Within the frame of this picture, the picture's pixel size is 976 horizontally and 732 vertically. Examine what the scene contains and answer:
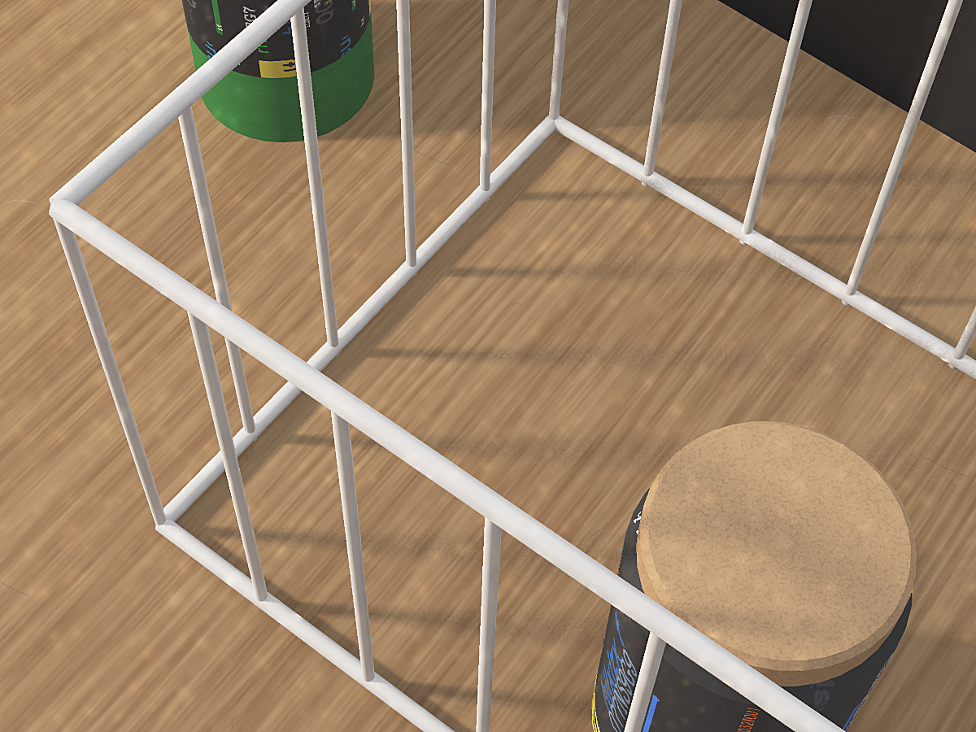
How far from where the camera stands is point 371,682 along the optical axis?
562mm

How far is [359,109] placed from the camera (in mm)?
704

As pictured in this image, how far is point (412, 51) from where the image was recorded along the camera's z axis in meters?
0.724

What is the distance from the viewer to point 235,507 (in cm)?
51.8

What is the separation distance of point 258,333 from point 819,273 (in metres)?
0.308

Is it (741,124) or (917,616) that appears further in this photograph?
(741,124)

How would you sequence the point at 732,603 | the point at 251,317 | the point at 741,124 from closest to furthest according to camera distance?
the point at 732,603 → the point at 251,317 → the point at 741,124

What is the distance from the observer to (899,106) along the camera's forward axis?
712 millimetres

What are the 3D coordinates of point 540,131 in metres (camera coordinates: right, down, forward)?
(0.022, -0.098, 0.692)

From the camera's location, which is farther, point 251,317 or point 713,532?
point 251,317

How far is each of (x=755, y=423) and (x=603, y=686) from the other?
109mm

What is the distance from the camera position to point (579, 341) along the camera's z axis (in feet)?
2.118

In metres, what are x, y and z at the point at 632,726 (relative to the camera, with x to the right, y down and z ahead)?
(0.038, 0.094, 0.431)

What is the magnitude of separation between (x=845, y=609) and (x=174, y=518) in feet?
0.861

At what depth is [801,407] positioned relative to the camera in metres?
0.632

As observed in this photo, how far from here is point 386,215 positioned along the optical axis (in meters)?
0.676

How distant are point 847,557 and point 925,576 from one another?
0.168 metres

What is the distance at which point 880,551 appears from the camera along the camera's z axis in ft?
1.451

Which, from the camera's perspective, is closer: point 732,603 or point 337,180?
point 732,603

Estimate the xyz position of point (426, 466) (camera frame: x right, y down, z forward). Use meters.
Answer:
(-0.015, 0.024, 0.396)

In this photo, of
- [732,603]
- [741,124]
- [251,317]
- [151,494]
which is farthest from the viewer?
[741,124]

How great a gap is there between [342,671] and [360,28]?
26.1 cm

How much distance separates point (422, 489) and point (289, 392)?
0.063m
